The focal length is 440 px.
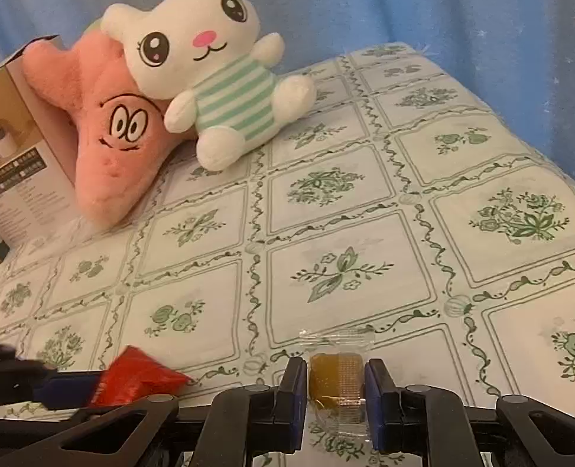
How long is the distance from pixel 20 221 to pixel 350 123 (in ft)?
1.20

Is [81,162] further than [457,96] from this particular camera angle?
Yes

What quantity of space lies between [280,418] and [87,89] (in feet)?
1.27

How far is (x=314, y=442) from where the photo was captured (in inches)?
6.63

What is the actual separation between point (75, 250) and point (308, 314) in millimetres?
255

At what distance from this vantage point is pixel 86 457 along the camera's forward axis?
0.204ft

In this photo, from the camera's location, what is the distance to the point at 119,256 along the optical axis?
33.0cm

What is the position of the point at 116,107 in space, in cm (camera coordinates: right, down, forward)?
(-15.9, -11.8, 37.7)

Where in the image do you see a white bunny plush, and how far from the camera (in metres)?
[207, 56], 0.330 metres

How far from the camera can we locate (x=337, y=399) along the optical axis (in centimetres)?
12.5

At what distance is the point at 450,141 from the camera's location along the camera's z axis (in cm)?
28.7

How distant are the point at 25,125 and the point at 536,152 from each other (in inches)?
17.26

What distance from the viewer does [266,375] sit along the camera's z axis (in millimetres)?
202

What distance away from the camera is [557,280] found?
179 mm

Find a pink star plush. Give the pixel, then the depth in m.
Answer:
(112, 133), 0.381 m

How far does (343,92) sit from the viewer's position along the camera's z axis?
1.368 ft

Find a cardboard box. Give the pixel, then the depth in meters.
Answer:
[6, 157], 0.385 meters

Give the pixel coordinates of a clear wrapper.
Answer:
(337, 378)

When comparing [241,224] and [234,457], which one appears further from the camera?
[241,224]

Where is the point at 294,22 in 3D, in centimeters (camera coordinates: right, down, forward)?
(0.3, -26.0, 49.9)

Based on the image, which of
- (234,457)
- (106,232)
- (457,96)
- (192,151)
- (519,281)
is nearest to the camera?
(234,457)
